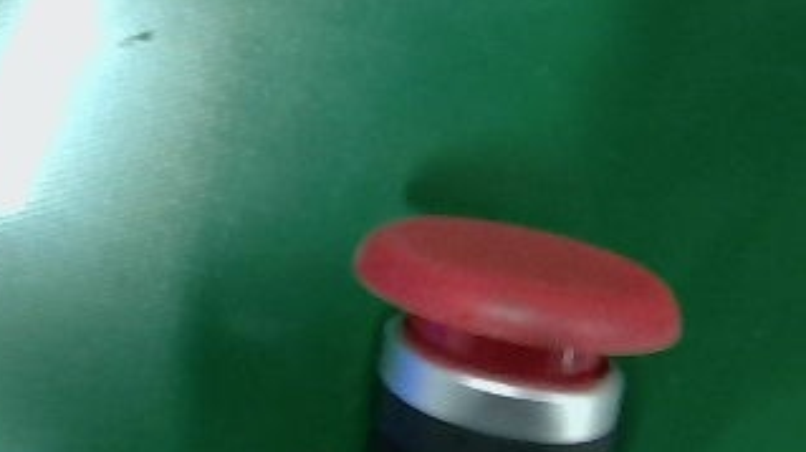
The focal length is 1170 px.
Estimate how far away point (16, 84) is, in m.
0.162
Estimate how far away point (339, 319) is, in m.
0.170
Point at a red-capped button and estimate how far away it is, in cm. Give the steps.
Position in the image: (559, 301)
Edge pixels: (357, 267), (678, 336)
Span in pixels = √((678 - 357)² + (336 - 267)²) = 328 px
Physical span ≈ 4.0 cm
Depth = focal length × physical span / span in pixels = 1170 × 4.0 / 328 = 14.3 cm
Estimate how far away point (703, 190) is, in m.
0.167
